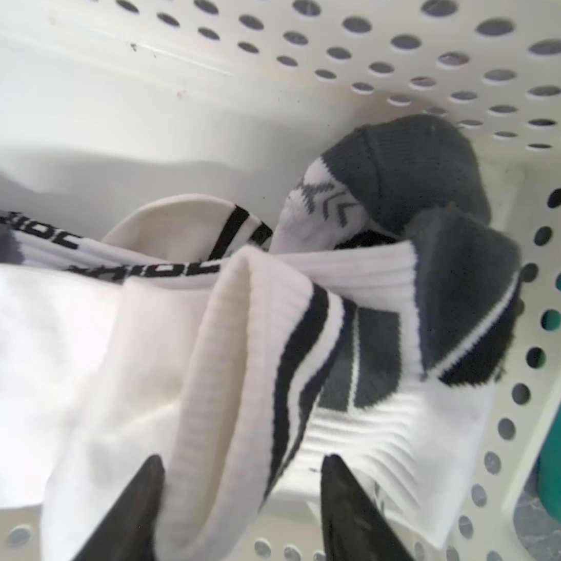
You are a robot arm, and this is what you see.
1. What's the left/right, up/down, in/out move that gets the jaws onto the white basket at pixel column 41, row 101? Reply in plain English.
3.3 in to the left, 3.4 in up and 3.8 in forward, gripper frame.
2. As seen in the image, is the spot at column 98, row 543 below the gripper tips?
Yes.
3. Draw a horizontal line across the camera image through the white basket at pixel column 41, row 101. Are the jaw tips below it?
Yes.
